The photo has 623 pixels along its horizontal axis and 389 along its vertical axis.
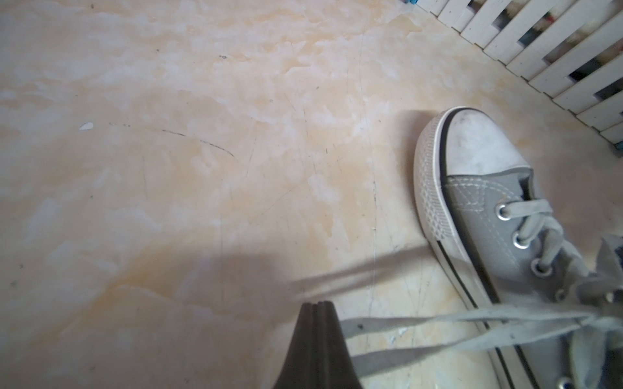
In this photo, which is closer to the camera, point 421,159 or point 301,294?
point 301,294

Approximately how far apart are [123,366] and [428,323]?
16.1 centimetres

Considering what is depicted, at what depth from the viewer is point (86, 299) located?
0.10 metres

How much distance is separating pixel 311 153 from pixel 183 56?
0.12m

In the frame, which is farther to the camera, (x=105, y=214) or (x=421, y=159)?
(x=421, y=159)

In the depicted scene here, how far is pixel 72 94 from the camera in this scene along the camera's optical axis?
138mm

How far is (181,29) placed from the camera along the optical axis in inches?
6.83

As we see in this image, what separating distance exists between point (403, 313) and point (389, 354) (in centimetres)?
2.3

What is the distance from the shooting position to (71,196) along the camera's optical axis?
0.389 ft

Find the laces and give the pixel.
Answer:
(493,312)

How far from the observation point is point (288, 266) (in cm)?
12.9

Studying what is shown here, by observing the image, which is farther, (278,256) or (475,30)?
(475,30)

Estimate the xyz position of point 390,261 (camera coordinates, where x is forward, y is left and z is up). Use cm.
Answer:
(14.3, -4.9, -4.2)

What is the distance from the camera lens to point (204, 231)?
0.13 metres

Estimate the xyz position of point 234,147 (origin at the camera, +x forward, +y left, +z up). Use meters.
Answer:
(0.148, 0.054, 0.028)

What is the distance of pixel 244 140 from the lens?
152 mm

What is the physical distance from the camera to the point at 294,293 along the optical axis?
125 millimetres

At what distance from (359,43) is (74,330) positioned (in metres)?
0.27
